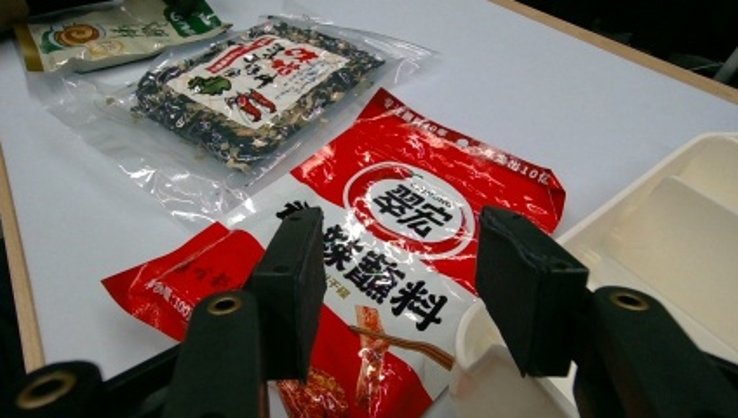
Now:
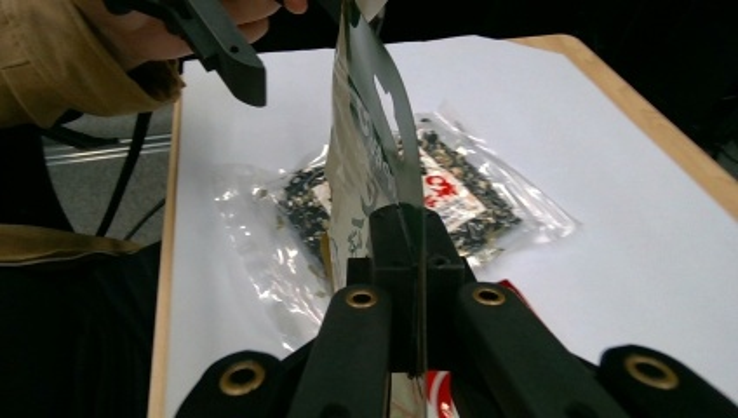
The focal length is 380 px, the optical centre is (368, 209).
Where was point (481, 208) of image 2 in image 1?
[345, 60]
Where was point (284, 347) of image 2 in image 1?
[173, 214]
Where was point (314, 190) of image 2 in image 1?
[168, 84]
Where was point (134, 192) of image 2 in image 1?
out of view
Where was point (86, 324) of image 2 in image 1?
out of view
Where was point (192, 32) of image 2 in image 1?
moved
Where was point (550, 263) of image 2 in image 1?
[422, 88]
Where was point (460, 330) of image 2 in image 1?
on the gripper
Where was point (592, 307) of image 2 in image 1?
[467, 107]
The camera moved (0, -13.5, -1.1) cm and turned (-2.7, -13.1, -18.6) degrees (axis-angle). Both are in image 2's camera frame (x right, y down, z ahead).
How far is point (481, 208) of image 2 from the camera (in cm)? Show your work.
Match in image 1: (345, 60)
Lens distortion: small
Corrected for the turn = (345, 60) rotated by (2.7, 13.1, 18.6) degrees = (486, 50)
Parallax in y = 50 - 208 = -158 px
Pixels from centre = 50 - 209 = -159 px
Depth = (focal length * move down - pixels from centre * move ahead) / parallax = (380 * (-13.5) - (-159) * (-1.1)) / (-158) = (-5130 - 174.9) / (-158) = -5304.9 / (-158) = 33.6 cm
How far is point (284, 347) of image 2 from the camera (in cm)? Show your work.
Match in image 1: (173, 214)
Lens distortion: small
Corrected for the turn = (173, 214) rotated by (2.7, 13.1, 18.6) degrees = (281, 152)
Parallax in y = 152 - 347 = -195 px
Pixels from centre = 152 - 209 = -57 px
Depth = (focal length * move down - pixels from centre * move ahead) / parallax = (380 * (-13.5) - (-57) * (-1.1)) / (-195) = (-5130 - 62.7) / (-195) = -5192.7 / (-195) = 26.6 cm
